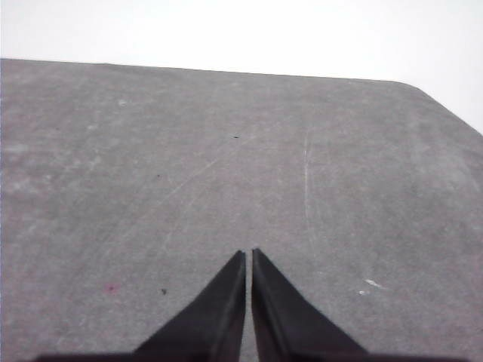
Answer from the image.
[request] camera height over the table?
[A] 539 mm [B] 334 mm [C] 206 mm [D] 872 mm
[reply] C
